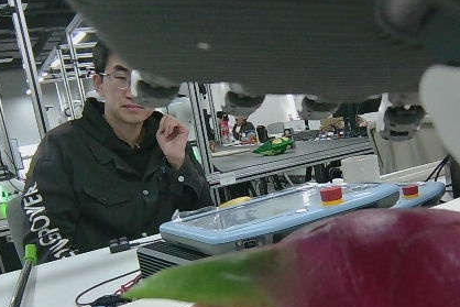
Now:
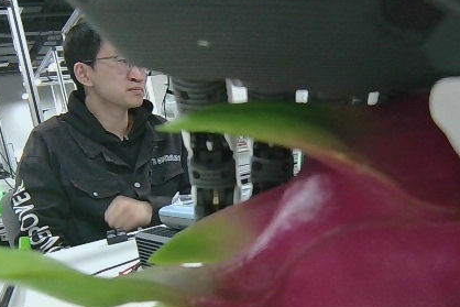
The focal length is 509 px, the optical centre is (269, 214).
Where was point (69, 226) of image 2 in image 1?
[78, 230]
